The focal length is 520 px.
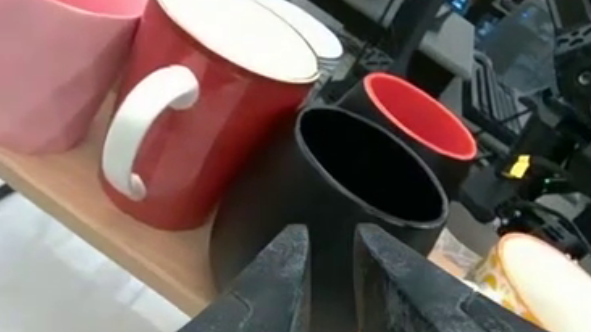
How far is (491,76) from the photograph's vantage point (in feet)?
4.424

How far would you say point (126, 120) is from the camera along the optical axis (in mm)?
214

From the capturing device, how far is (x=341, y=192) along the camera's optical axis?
0.221 m

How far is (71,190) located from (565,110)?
18.79 inches

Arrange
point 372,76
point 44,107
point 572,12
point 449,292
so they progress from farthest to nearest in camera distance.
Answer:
point 572,12 > point 372,76 > point 44,107 > point 449,292

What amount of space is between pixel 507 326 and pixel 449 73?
1051 mm

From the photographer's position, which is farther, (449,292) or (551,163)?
(551,163)

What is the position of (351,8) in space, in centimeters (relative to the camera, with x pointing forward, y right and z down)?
(105.8, 11.1, -31.8)

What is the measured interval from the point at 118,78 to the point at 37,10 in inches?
2.20

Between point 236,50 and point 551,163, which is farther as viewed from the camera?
point 551,163

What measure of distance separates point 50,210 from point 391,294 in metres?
0.256

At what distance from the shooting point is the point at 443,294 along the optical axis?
0.074 meters

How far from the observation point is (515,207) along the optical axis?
593 mm

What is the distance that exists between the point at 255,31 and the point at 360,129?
0.078m

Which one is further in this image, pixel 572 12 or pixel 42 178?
pixel 572 12

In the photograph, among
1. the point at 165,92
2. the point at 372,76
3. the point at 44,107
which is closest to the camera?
the point at 165,92

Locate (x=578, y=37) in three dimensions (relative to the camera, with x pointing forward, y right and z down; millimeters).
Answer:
(517, 279, -127)

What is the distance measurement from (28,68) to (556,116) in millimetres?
495

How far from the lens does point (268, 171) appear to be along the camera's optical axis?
0.244 m

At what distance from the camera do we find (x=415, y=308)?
0.230 feet

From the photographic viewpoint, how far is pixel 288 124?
0.832 ft

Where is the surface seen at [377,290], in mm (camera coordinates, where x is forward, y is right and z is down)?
(87, 13, 21)

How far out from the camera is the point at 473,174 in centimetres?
60.2
